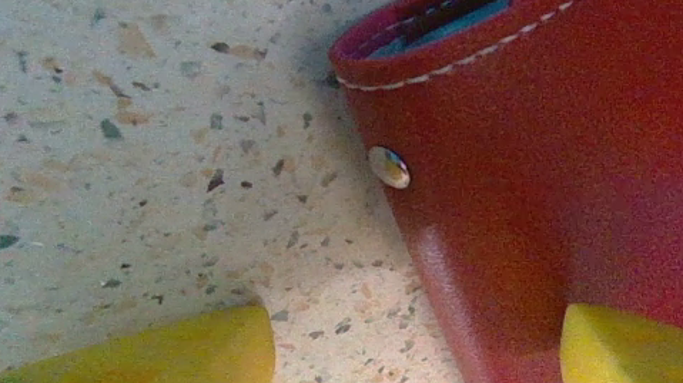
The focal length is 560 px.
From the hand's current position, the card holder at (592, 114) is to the right.
